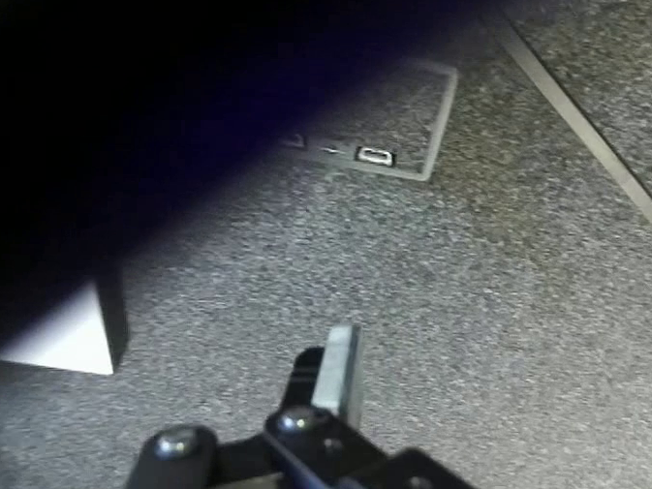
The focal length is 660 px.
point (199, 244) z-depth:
50.4 inches
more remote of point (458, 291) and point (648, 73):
point (458, 291)
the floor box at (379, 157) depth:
43.8 inches
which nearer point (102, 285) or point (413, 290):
point (102, 285)
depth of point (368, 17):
38.0 inches
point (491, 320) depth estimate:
52.6 inches
